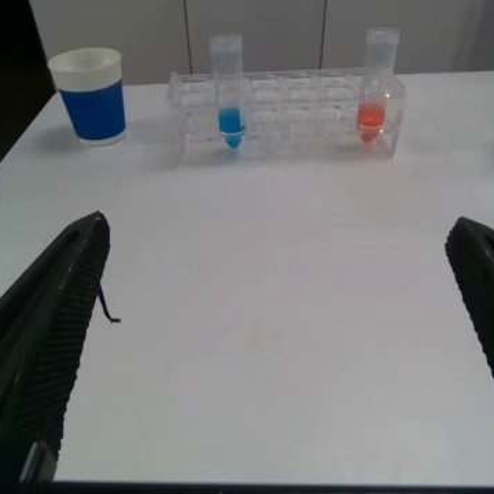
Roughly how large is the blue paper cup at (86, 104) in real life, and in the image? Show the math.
Actual span ≈ 10.9 cm
Opposite edges: (84, 48), (89, 144)
Span in the image = √((89 − 84)² + (144 − 48)²) = 96 px
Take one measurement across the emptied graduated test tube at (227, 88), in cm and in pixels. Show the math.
Actual span ≈ 10.7 cm
Opposite edges: (226, 34), (229, 145)
Span in the image = √((229 − 226)² + (145 − 34)²) = 111 px
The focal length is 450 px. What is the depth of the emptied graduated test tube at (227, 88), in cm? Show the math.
Distance from the camera = focal length × actual span / span in the image = 450 × 10.7 / 111 = 43.4 cm
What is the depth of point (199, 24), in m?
1.258
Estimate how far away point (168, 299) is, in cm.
33.2
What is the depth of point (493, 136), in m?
0.504
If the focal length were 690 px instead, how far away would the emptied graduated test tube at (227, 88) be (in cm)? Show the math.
Distance from the camera = focal length × actual span / span in the image = 690 × 10.7 / 111 = 66.5 cm
